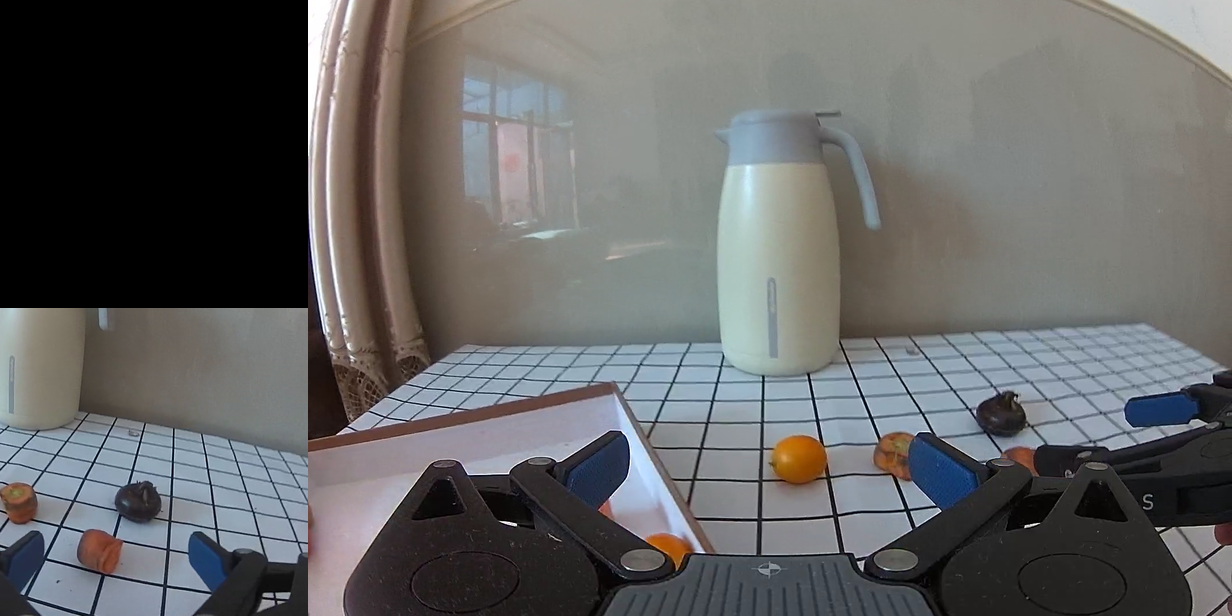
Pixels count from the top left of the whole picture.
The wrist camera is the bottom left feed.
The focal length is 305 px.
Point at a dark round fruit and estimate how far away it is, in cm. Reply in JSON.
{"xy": [138, 502], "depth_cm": 27.0}
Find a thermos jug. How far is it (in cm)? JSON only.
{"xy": [35, 343], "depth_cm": 35.8}
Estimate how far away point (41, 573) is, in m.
0.21
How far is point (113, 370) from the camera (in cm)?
49.1
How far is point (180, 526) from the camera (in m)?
0.28
